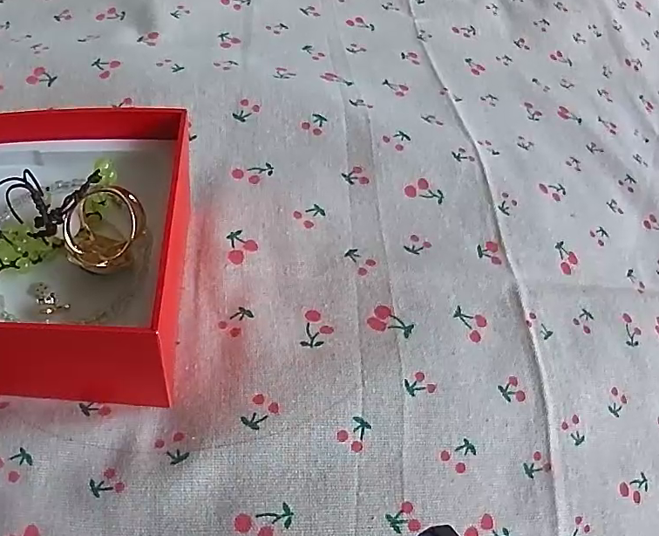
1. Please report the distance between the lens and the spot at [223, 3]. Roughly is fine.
31 cm
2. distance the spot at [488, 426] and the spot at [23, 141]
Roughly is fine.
20 cm
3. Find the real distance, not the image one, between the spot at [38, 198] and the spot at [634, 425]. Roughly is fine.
25 cm
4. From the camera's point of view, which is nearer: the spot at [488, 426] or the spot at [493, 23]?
The spot at [488, 426]
